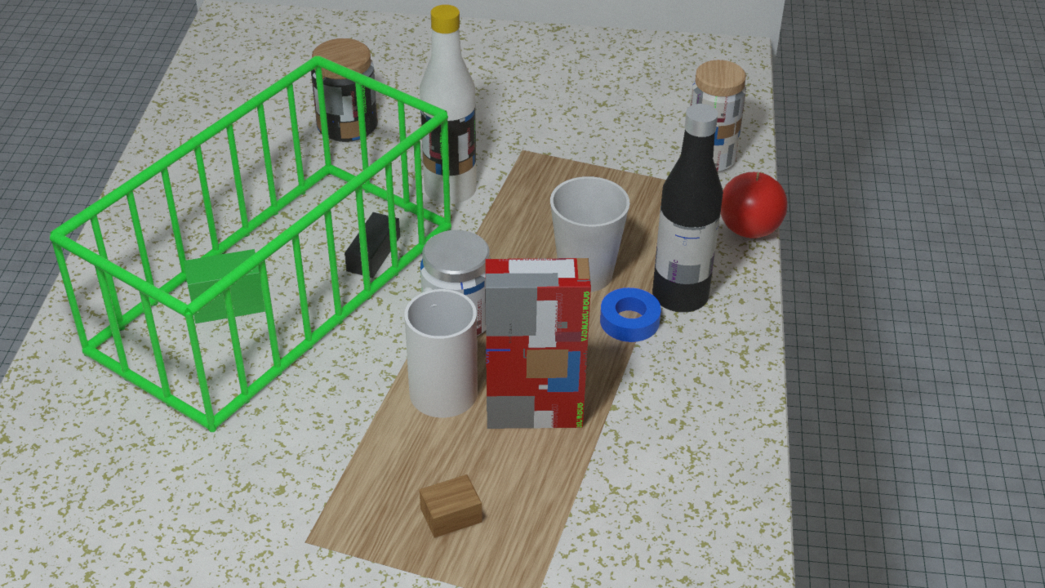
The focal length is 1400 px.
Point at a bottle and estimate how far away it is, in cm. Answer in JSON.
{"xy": [458, 101], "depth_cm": 149.1}
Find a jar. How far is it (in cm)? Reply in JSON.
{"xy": [344, 90], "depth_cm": 161.0}
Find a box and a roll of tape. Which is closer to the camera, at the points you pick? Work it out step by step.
Box: at (536, 341), depth ≈ 125.3 cm
Roll of tape: at (626, 325), depth ≈ 141.0 cm
Comparison: 125.3 < 141.0
Closer to the camera: box
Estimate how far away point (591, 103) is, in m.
1.73
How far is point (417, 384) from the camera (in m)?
1.32
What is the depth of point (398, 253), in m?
1.52
